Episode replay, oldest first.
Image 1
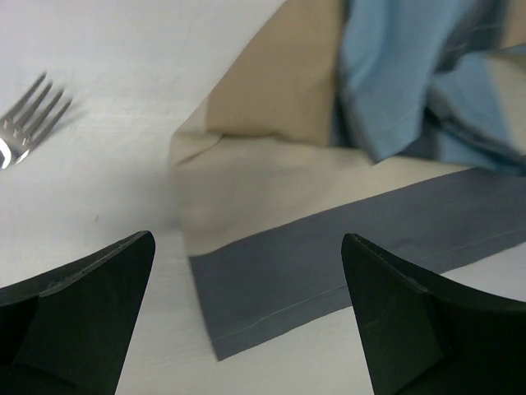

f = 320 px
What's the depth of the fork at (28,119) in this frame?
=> 19.7 cm.
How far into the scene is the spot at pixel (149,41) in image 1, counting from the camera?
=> 21.1 cm.
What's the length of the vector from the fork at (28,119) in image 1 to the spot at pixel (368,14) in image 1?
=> 23.1 cm.
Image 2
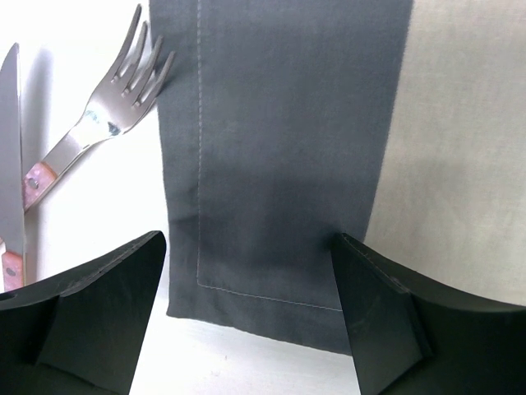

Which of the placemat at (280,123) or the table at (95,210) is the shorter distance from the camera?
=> The placemat.
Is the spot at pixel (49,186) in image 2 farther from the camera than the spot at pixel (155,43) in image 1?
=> No.
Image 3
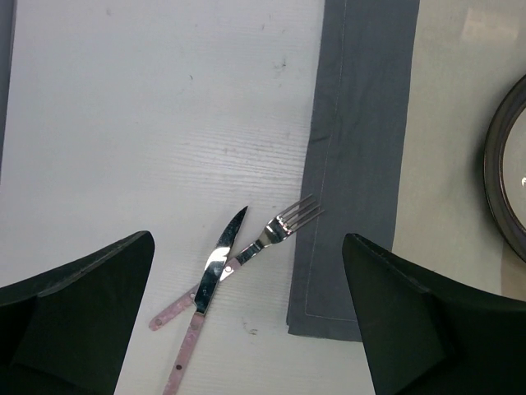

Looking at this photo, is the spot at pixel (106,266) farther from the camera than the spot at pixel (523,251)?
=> No.
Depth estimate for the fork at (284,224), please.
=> 32.6 cm.
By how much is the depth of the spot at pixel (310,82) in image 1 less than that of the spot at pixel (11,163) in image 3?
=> 11.1 cm.
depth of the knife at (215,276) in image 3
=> 32.4 cm.
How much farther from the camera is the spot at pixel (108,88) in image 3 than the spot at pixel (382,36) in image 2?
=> 22.0 cm.
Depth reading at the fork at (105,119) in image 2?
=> 15.2 cm.
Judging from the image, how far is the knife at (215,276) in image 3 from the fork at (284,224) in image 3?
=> 8.6 cm.
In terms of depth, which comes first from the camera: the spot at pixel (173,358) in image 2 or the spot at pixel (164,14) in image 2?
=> The spot at pixel (164,14) in image 2.
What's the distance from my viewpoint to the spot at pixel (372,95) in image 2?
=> 12.3 cm.
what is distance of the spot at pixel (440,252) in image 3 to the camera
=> 31.8 cm.
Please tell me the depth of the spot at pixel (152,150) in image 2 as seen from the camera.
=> 15.4 cm.
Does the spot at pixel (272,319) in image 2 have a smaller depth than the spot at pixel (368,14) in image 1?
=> Yes.
